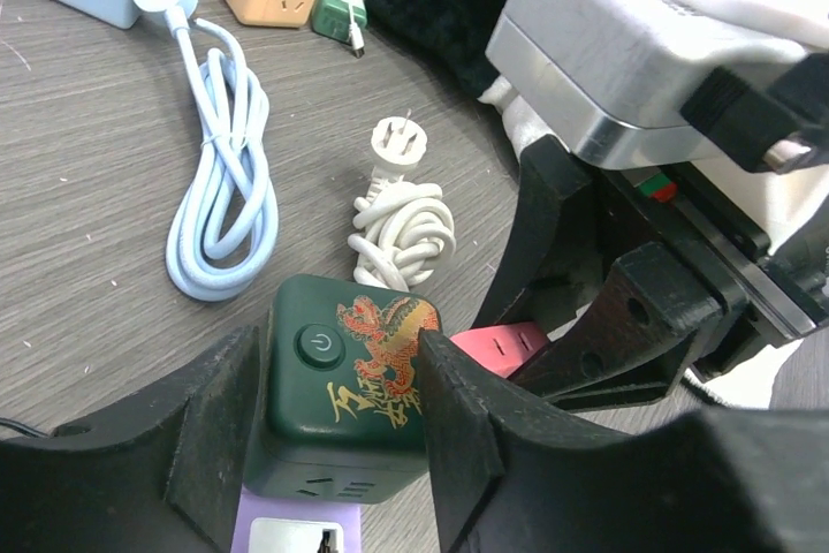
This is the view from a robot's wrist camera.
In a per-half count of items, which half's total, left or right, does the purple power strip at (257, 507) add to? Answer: left
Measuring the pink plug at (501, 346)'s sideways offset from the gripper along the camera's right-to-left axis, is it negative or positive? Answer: negative
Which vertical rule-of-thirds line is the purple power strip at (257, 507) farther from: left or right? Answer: right
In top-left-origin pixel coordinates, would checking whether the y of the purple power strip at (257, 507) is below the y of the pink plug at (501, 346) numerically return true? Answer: no
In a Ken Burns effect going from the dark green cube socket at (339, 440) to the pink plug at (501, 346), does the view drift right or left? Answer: right
